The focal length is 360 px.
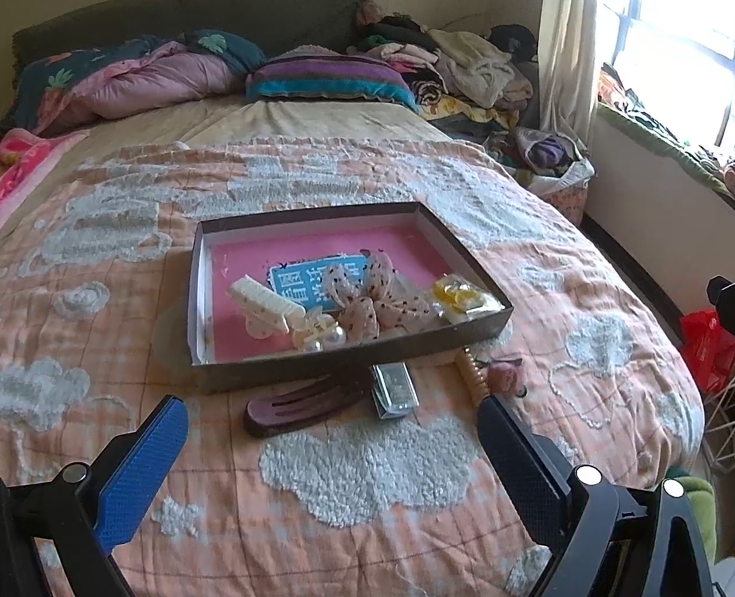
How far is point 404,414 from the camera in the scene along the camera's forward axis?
278 mm

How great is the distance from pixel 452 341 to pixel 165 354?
0.270m

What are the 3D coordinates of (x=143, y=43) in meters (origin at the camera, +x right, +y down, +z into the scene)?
(-0.827, -0.999, 0.902)

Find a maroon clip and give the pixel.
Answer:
[299,406]

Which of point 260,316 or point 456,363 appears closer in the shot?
point 260,316

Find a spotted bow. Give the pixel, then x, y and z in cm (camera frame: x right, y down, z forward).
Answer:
[370, 299], at (0.3, 0.1, 33.6)

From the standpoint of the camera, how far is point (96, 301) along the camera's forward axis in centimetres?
31.5

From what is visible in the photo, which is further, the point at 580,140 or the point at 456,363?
the point at 580,140

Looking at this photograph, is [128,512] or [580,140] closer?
[128,512]

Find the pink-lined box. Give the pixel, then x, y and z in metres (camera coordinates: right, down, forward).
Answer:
(447, 339), at (0.074, 0.038, 0.325)

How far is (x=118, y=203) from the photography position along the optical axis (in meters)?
0.471

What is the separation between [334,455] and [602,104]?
2028 mm

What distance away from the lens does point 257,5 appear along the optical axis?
1406 mm

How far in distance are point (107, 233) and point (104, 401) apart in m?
0.294

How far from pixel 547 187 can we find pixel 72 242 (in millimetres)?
1633

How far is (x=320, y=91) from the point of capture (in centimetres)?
108.3

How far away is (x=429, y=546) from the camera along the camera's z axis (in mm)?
207

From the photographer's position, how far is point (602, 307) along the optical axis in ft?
1.433

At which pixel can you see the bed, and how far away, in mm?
(359,472), 245 mm

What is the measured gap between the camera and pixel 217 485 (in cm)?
21.5

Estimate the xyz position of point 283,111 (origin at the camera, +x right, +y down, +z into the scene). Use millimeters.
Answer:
(-244, -572, 961)
